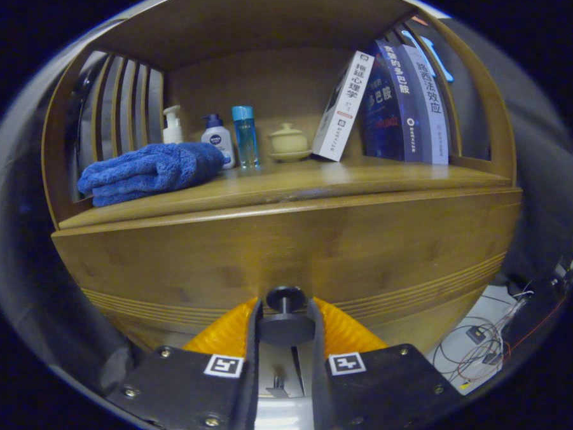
the spot at (124, 291)/the spot at (336, 140) farther from lens: The spot at (336, 140).
the spot at (122, 191) depth estimate: 183 mm.
the spot at (166, 141) depth from viewpoint: 359 mm.
depth reading for the spot at (411, 279): 150 mm.
distance from camera to the spot at (409, 189): 140 mm.
viewer distance to the spot at (152, 320): 156 mm.
the spot at (409, 189) to the spot at (411, 279) dist: 88 mm.
the spot at (124, 291) to the spot at (336, 140) straight line: 352 mm.
